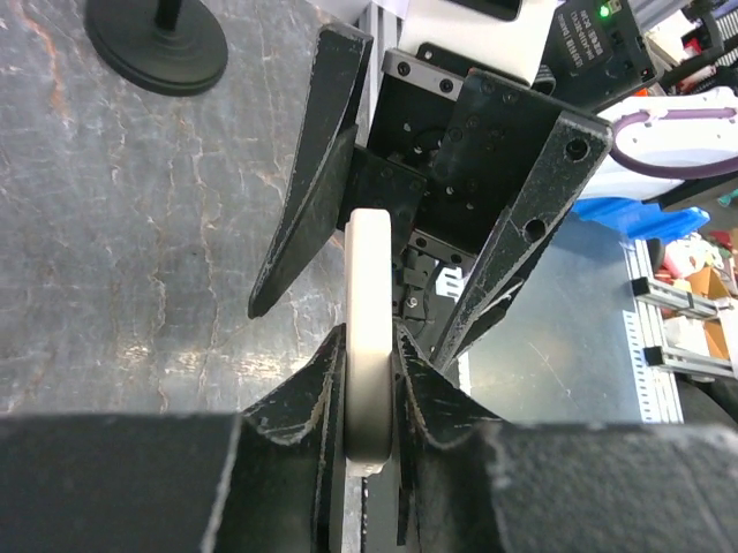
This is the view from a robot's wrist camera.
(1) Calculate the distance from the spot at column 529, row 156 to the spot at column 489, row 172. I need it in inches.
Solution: 0.7 in.
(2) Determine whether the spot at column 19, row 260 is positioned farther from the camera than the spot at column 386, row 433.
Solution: Yep.
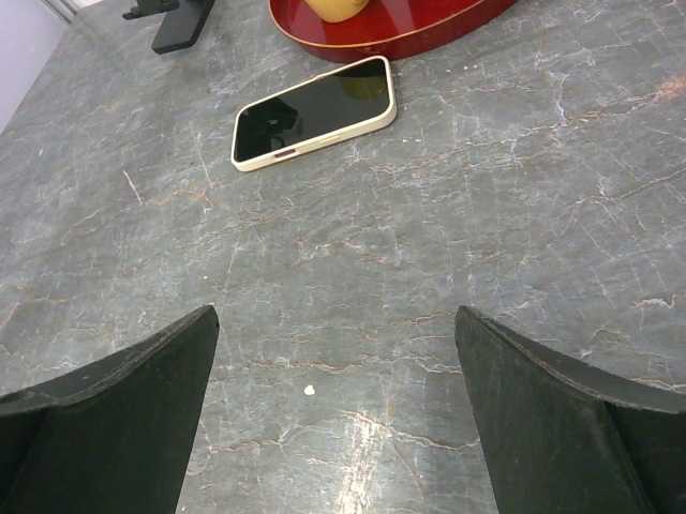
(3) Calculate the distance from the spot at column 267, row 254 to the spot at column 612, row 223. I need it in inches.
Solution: 9.1 in.
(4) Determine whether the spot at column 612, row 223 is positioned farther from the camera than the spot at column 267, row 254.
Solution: Nope.
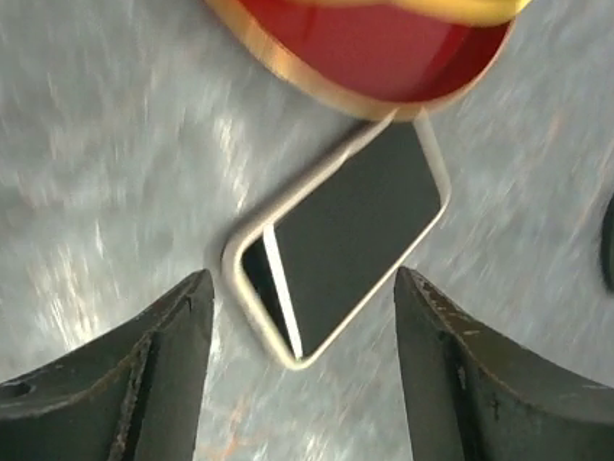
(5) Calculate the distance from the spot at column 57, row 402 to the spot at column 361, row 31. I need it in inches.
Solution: 10.8 in.
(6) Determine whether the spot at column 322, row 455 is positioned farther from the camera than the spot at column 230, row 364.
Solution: Yep.
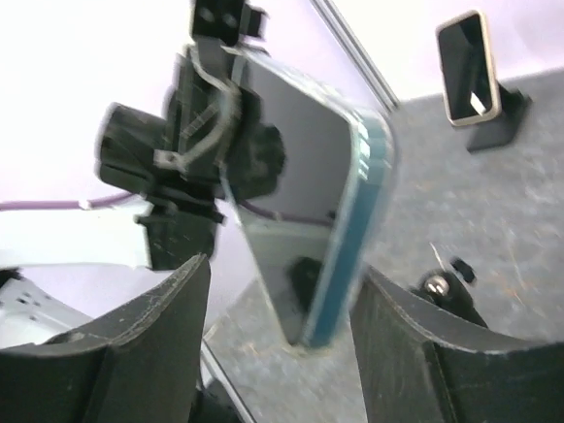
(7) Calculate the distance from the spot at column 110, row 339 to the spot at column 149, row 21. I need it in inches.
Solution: 30.2 in.
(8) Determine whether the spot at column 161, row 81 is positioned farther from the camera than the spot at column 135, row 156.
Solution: Yep.
